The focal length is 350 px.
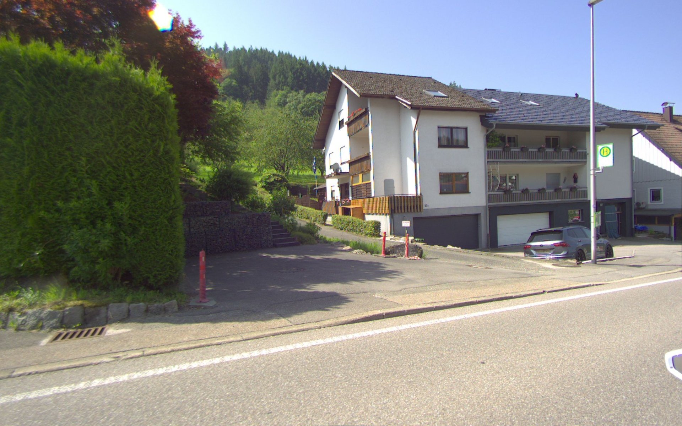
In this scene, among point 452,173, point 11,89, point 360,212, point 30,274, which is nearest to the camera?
point 11,89

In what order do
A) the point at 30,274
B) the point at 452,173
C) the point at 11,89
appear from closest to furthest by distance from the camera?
the point at 11,89
the point at 30,274
the point at 452,173

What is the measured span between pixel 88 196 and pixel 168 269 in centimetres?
155

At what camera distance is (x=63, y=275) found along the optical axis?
5120 mm

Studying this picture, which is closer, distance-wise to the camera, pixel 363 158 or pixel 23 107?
pixel 23 107

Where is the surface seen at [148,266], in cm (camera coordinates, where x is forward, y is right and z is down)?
(560, -312, 79)

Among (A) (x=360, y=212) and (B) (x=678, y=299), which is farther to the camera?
(A) (x=360, y=212)

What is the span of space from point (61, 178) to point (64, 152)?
0.36m

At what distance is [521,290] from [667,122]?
135 feet

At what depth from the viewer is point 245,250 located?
1200 centimetres

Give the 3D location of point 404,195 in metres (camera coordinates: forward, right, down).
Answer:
(20.76, 3.63, -1.14)

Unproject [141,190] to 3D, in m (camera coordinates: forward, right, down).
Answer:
(5.51, -3.18, -0.38)

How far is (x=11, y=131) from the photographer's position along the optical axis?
4.68 meters

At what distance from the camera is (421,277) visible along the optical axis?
24.7 feet

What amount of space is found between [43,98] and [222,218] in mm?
7679

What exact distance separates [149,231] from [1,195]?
1.81 metres

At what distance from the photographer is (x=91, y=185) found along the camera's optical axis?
5012 millimetres

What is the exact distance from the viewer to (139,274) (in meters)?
5.54

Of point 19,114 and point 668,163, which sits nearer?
point 19,114

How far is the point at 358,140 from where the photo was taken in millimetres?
26484

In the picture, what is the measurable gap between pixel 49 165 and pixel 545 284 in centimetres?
884

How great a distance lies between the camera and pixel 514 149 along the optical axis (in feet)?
76.8

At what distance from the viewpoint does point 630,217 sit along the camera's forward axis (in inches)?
1148
